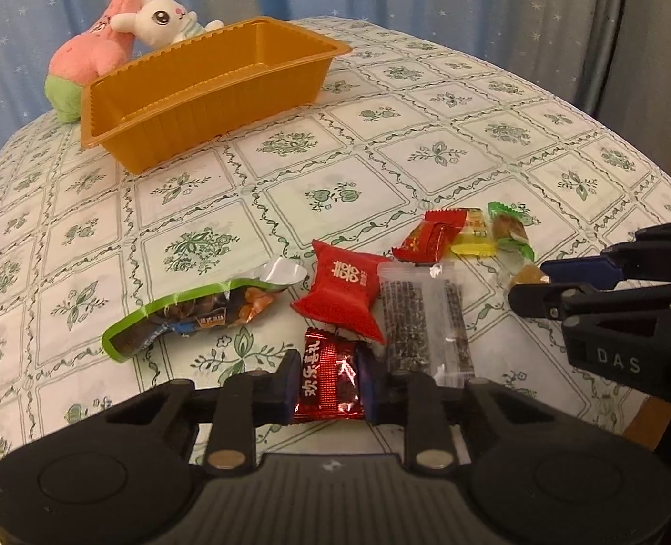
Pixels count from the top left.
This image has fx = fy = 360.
1. Which of the two, the red pillow packet near (341, 294) or the white rabbit near (165, 18), is further from the camera?
[a] the white rabbit [b] the red pillow packet
[a]
2. Give the depth of the spot at (461, 218) relative to the camera.
[a] 31 centimeters [b] 20 centimeters
[b]
3. Out of the dark red foil candy near (325, 389) and the green-rimmed packet near (189, 313), which one is the farther away?
[a] the dark red foil candy [b] the green-rimmed packet
[b]
4. Depth to the spot at (241, 158), please.
[a] 29 centimeters [b] 18 centimeters
[a]
5. So how much further back is the spot at (223, 57) than the spot at (358, 216), then?
[a] 8 centimeters [b] 4 centimeters [c] 16 centimeters [d] 2 centimeters
[c]
6. How far into the scene is the spot at (384, 82), counting from the camera?
[a] 38 centimeters [b] 18 centimeters
[a]
